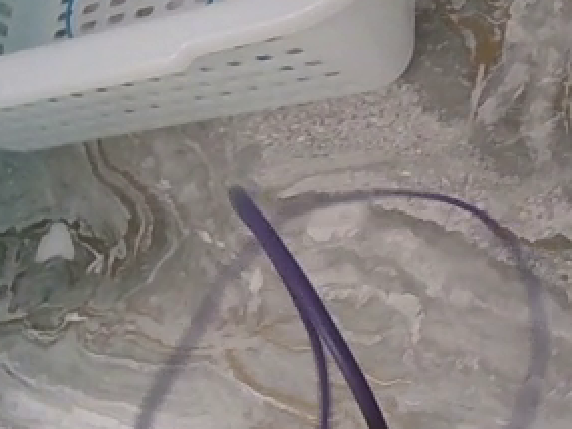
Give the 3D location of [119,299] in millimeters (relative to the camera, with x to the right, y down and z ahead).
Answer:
(-65, 34, 322)

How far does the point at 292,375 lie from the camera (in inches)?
10.75

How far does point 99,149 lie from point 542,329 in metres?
0.21

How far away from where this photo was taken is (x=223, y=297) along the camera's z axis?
29.7 cm

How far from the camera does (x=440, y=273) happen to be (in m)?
0.26

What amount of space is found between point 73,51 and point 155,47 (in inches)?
1.08

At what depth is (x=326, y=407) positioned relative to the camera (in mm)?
262

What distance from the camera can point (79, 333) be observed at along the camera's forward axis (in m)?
0.33

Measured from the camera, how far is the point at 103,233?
1.109 feet

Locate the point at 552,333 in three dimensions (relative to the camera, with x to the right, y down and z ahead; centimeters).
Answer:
(8.2, 3.7, 23.3)

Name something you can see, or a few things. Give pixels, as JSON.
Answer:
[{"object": "purple cable", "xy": [308, 307]}]

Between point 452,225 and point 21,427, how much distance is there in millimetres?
190

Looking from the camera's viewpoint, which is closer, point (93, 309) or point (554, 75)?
point (554, 75)

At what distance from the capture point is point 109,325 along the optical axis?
32.0 cm

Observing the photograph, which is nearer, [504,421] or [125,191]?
[504,421]

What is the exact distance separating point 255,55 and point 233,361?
113mm

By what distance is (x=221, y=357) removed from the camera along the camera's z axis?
290 millimetres

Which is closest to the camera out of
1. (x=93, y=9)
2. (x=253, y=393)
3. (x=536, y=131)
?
(x=536, y=131)
